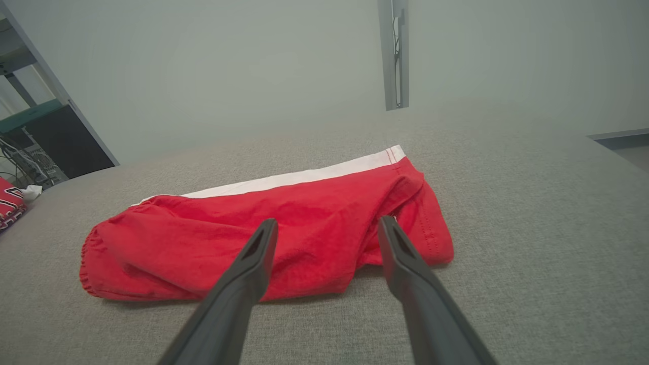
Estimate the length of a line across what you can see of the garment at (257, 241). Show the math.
True size ≈ 29.6 cm
Edge pixels: (80, 279), (437, 204)
Size in the image = √((437 - 80)² + (279 - 204)²) = 365 px
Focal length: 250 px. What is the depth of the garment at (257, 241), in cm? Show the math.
Distance from the camera = focal length × true size / size in the image = 250 × 29.6 / 365 = 20.3 cm
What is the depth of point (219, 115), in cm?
73.7
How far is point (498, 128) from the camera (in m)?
0.307
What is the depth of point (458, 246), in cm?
18.9
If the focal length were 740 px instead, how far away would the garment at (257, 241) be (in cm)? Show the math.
Distance from the camera = focal length × true size / size in the image = 740 × 29.6 / 365 = 60.0 cm
